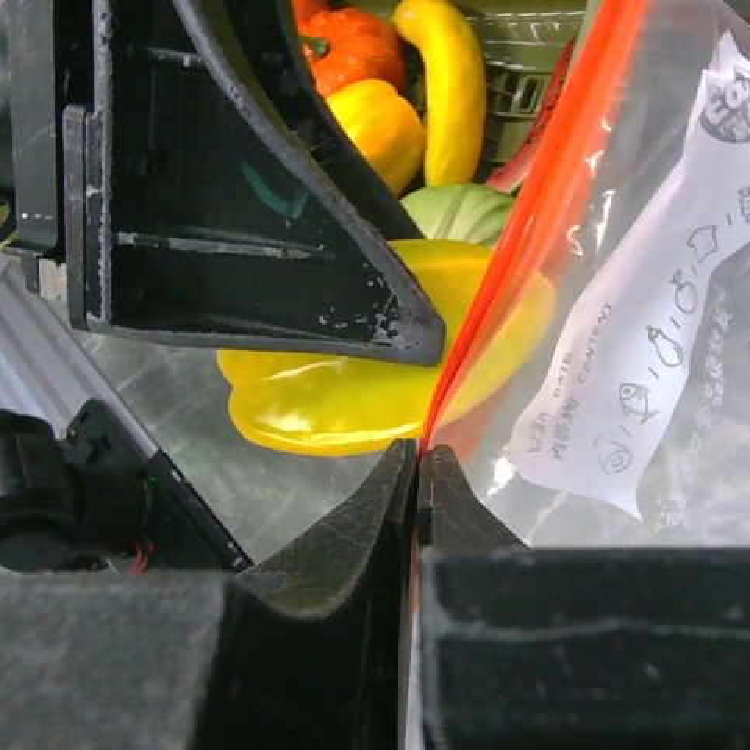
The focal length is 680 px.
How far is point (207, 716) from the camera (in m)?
0.031
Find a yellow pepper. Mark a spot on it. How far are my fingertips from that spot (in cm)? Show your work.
Where the fingertips would meet: pixel (421, 457), depth ≈ 14.9 cm
Yellow pepper: pixel (378, 117), depth ≈ 38.9 cm
Forward = object depth − fingertip depth = 38.9 − 14.9 = 24.0 cm
Right of the fingertips ≈ -3.4 cm
Down from the fingertips ≈ -16.4 cm
Total distance = √(forward² + right² + down²) = √(24.0² + (-3.4)² + (-16.4)²) = 29.3 cm
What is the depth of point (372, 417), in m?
0.181
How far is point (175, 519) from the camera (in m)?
0.484
